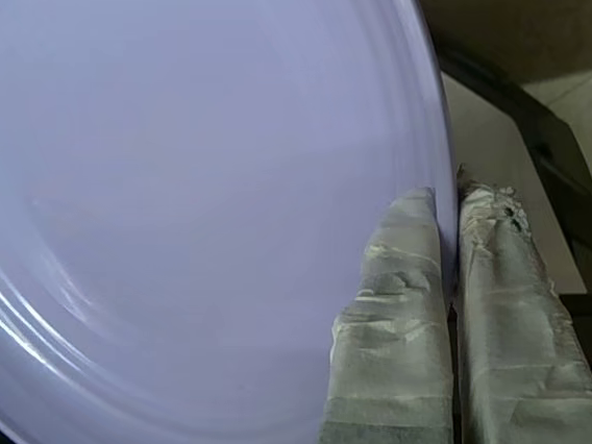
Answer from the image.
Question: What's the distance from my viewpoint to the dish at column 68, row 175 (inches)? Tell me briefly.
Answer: The dish at column 68, row 175 sits about 8.2 inches away.

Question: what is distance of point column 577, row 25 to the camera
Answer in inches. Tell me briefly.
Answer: About 24.4 inches.

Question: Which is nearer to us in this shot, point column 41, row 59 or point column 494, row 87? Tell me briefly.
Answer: Looks like point column 41, row 59.

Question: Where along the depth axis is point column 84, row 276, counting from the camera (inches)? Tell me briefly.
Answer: Approximately 8.7 inches.

